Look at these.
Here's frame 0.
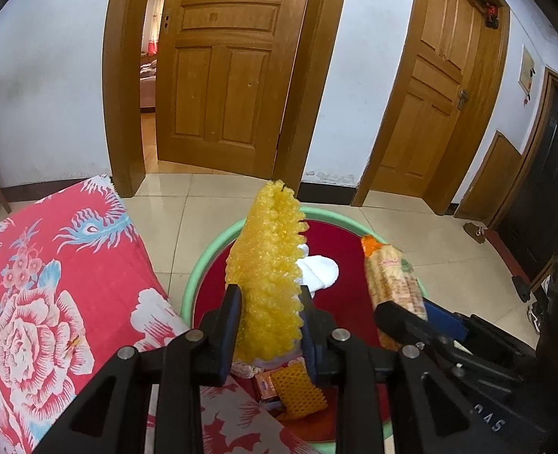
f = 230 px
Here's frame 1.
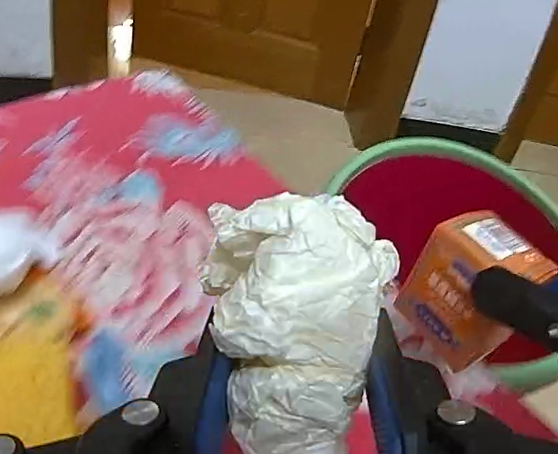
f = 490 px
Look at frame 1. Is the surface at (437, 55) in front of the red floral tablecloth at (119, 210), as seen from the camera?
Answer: No
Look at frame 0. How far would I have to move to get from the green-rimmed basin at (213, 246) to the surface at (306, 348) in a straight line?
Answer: About 15.7 centimetres
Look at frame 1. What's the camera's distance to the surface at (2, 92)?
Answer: About 120.5 centimetres
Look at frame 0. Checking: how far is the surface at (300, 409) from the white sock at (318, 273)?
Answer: About 26.6 centimetres
